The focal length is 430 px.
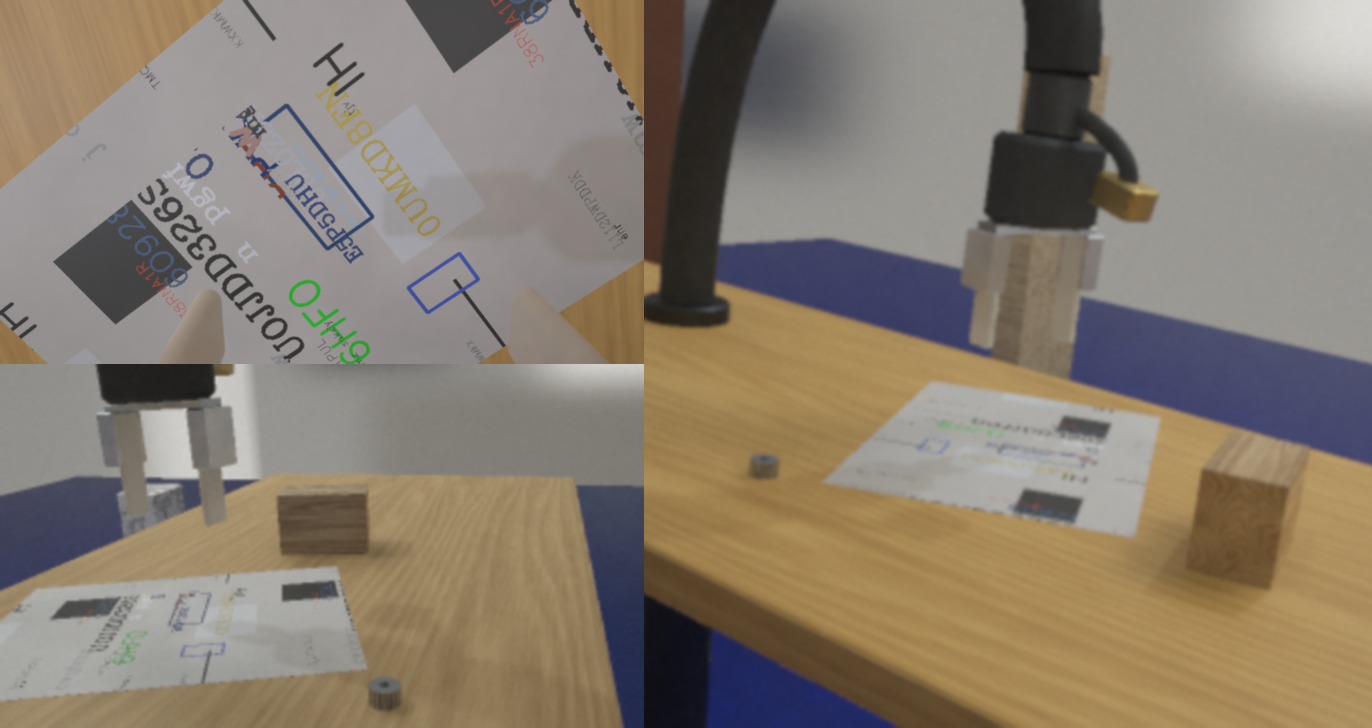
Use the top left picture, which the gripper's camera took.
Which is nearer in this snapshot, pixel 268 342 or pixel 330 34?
pixel 330 34

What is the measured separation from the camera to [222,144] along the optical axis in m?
0.192

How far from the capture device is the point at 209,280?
20.8 centimetres

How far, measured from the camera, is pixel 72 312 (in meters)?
0.211

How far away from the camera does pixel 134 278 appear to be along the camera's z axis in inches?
8.15

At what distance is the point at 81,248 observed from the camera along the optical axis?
7.99 inches

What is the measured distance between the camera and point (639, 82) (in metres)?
0.188

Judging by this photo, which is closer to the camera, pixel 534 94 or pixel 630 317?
pixel 534 94

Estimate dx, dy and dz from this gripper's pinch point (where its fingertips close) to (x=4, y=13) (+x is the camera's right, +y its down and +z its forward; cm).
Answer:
(-14.2, -10.8, 6.0)

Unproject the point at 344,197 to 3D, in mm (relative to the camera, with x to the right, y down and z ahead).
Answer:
(10, 7, 198)

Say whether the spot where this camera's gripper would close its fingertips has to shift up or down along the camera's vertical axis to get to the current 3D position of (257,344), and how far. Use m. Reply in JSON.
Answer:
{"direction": "down", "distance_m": 0.043}

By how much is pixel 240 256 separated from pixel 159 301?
0.153 feet

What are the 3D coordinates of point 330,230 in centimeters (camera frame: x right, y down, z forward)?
(0.4, 2.3, 20.2)

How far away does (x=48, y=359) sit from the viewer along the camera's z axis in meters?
0.217

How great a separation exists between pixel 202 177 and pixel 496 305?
6.07 inches

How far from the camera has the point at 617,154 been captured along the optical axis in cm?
19.5

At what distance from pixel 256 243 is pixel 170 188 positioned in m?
0.047

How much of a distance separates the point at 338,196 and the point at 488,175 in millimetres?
69

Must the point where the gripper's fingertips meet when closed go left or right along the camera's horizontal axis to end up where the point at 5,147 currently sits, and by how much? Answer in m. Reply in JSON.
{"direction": "left", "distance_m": 0.152}

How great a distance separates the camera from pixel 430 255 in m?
0.206

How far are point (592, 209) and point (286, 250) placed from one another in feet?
0.473

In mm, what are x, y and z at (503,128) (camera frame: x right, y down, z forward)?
(80, -24, 192)

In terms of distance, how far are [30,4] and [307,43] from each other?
0.114 m

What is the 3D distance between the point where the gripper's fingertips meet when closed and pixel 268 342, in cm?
11.4
